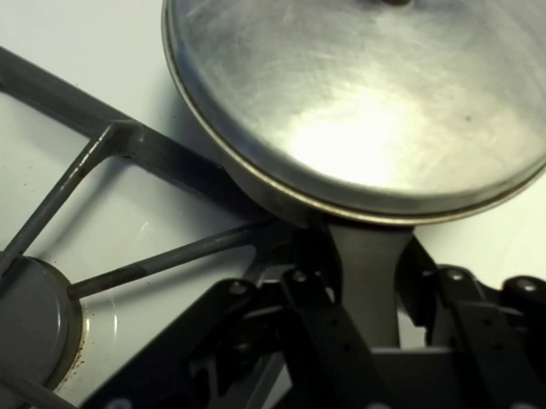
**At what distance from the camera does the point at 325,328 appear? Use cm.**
9.4 centimetres.

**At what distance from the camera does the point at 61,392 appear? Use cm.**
Looks like 21.5 centimetres.

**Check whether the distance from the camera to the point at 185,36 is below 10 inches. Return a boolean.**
True

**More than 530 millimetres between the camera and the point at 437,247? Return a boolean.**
False

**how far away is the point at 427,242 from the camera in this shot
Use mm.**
The point at 427,242 sits about 225 millimetres away.

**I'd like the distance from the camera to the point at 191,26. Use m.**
The point at 191,26 sits about 0.145 metres away.

